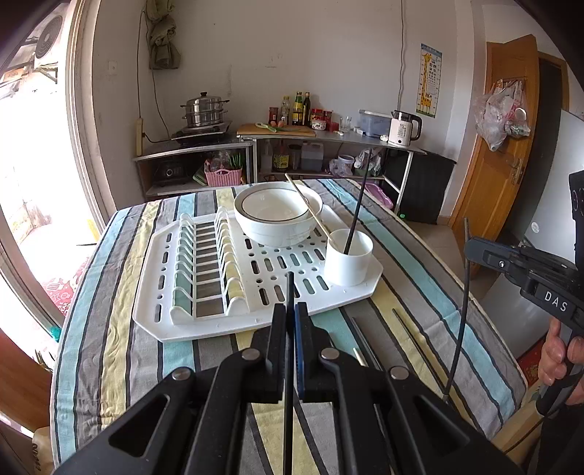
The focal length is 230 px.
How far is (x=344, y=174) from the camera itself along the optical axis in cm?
152.7

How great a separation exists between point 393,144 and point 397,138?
0.169ft

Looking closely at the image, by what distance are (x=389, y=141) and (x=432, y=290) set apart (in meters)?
1.25

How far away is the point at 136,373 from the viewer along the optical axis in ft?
0.68

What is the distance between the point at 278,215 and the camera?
0.41 m

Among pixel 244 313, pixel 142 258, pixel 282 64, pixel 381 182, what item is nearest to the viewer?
pixel 244 313

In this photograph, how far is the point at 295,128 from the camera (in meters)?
1.27

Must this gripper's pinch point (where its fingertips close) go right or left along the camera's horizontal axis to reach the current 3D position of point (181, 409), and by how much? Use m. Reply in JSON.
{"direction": "left", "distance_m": 0.032}

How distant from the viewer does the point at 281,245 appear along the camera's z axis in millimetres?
376

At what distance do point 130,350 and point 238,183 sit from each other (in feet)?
3.84

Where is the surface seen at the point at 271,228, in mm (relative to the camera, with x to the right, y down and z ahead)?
(-25, -34, 335)

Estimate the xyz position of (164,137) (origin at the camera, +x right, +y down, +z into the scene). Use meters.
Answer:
(-0.932, -0.848, 1.342)

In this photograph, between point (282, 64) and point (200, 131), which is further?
point (282, 64)

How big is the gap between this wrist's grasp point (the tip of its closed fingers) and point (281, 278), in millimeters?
214

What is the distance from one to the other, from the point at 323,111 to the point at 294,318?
5.433ft

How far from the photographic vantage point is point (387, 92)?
1.31 meters

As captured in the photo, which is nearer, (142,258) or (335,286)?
(335,286)

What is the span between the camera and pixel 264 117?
4.616ft

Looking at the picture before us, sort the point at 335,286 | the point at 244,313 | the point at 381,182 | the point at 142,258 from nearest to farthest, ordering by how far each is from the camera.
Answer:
1. the point at 244,313
2. the point at 335,286
3. the point at 142,258
4. the point at 381,182

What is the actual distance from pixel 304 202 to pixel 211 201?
26.5 cm

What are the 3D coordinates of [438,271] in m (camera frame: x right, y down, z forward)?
(0.299, 0.040, 0.376)

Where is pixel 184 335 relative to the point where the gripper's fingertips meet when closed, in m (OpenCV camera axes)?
(-0.132, 0.072, 0.119)

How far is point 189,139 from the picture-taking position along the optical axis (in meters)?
1.06

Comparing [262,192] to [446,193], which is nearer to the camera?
[262,192]

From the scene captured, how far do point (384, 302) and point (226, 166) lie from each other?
117.3 cm

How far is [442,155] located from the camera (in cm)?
164.1

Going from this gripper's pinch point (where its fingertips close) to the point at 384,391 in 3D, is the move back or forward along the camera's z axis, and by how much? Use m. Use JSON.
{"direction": "back", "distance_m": 0.069}
